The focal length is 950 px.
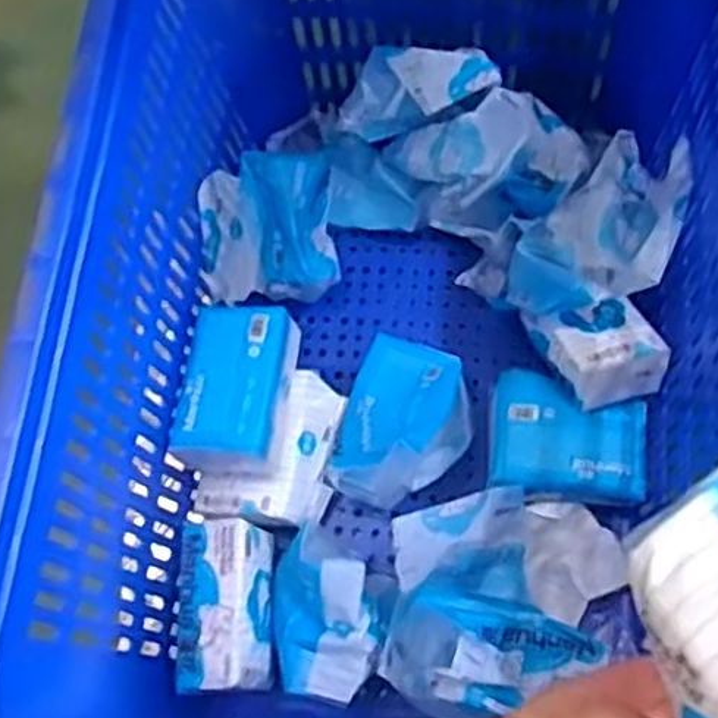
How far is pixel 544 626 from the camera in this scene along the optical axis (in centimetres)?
72.4

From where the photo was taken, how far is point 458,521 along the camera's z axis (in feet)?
2.432

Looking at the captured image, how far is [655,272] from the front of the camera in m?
0.752

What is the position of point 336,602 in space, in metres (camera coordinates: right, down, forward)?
(-0.017, 0.193, 0.761)

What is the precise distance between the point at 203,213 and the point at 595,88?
38.2 centimetres

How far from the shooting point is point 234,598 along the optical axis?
0.762 meters

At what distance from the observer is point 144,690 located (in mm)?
732

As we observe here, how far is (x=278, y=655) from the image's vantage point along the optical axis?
77.8cm

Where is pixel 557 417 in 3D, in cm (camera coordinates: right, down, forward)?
(16.8, 5.0, 79.7)

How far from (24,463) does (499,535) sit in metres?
0.391

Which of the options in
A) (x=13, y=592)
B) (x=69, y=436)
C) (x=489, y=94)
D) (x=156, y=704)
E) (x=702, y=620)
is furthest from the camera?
(x=489, y=94)

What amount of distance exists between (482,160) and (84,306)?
15.47 inches

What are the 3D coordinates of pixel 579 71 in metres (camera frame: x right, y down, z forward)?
(0.206, -0.269, 0.871)

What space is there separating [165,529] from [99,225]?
281 mm

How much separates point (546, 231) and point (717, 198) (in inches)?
6.40

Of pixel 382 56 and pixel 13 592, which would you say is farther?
pixel 382 56

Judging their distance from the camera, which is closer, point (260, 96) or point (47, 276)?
point (47, 276)

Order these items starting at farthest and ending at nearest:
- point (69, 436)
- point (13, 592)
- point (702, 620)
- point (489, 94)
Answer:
1. point (489, 94)
2. point (69, 436)
3. point (13, 592)
4. point (702, 620)

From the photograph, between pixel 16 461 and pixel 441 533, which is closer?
pixel 16 461

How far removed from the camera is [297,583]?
799 mm

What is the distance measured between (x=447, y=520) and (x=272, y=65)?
0.445m

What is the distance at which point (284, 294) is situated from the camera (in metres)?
0.892

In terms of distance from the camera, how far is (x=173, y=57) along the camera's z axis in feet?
2.456
